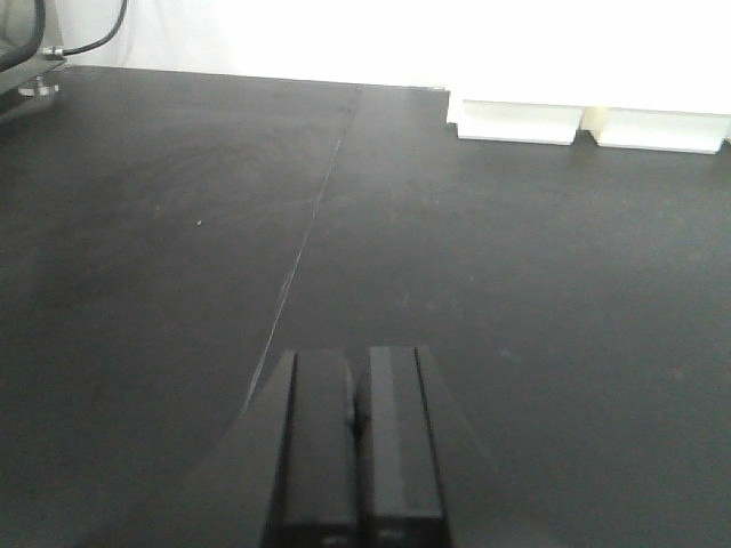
**Which is nearer in depth, the surface at (138, 504) or the surface at (86, 98)?**
the surface at (138, 504)

**how far is it the surface at (138, 504) to the surface at (266, 396)**
7.9 inches

**How far is the surface at (428, 185) located from the surface at (56, 341)?**
13.6 inches

**I'd like to know how much farther the surface at (428, 185) is than the surface at (56, 341) from where the camera is.**
8.0 inches

**What's the range from the camera to the surface at (224, 63)?**
33.7 inches

